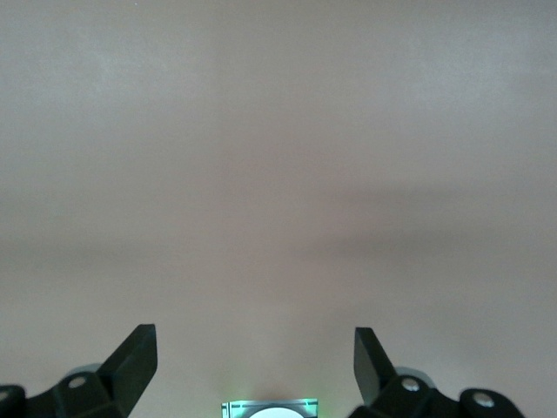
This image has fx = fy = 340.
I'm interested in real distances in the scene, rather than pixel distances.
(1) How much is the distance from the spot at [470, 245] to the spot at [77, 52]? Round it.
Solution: roughly 72 cm
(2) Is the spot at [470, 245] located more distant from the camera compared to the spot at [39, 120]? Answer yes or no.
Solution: yes
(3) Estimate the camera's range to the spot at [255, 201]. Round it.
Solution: roughly 57 cm
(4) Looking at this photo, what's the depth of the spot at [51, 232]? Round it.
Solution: roughly 56 cm
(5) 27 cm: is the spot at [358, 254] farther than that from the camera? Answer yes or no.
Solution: yes
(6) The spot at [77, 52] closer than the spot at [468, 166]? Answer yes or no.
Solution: yes
